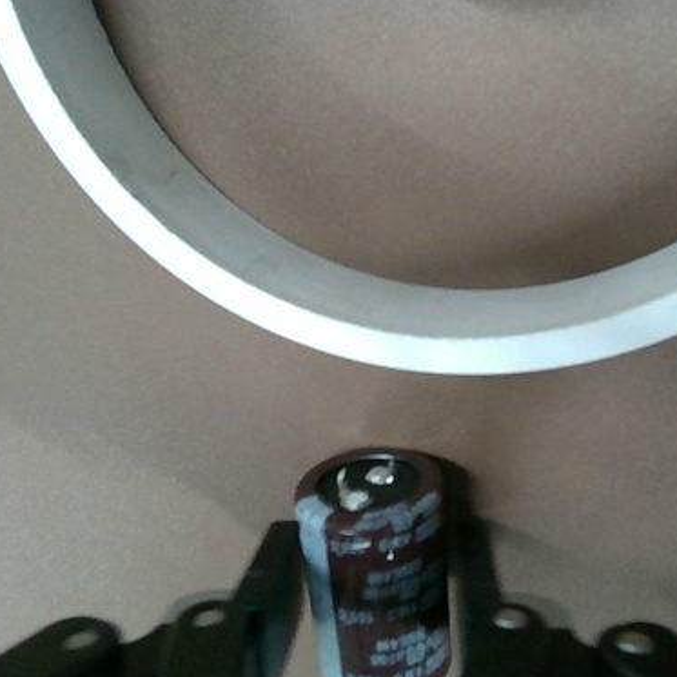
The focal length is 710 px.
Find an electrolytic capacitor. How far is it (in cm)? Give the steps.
Position in the image: (371, 521)
Endpoints: (310, 583), (445, 575)
Span in the image = sqrt((445 - 310)^2 + (583 - 575)^2) = 135 px
Physical span: about 2.8 cm
Distance from the camera = focal length * physical span / span in the image = 710 * 2.8 / 135 = 14.7 cm
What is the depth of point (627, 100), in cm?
12.0
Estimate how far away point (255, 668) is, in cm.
12.3
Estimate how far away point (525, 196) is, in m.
0.129
